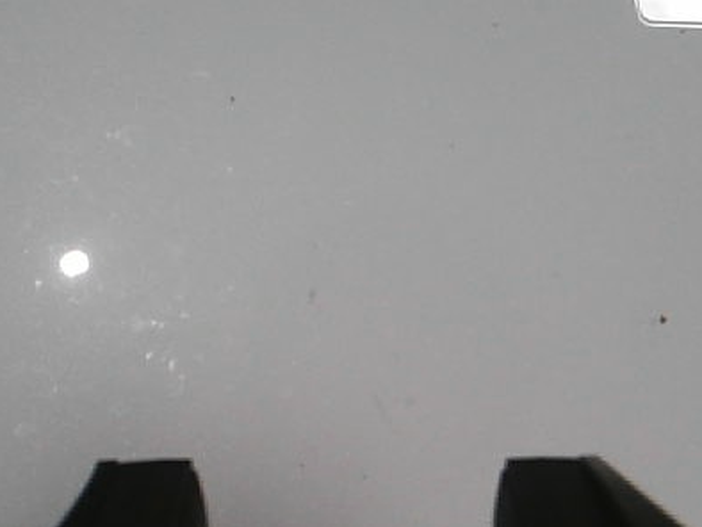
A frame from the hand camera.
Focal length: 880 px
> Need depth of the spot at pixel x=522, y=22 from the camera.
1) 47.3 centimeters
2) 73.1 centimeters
1)
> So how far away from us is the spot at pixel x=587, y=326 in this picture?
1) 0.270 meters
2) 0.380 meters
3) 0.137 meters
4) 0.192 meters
2)
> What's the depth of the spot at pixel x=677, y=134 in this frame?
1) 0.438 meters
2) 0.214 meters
1)
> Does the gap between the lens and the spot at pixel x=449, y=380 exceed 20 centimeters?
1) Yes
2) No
1)
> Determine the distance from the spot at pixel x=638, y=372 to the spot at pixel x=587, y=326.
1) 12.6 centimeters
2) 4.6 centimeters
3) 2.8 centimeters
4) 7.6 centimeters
3)
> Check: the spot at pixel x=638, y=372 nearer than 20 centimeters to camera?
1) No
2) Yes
1)
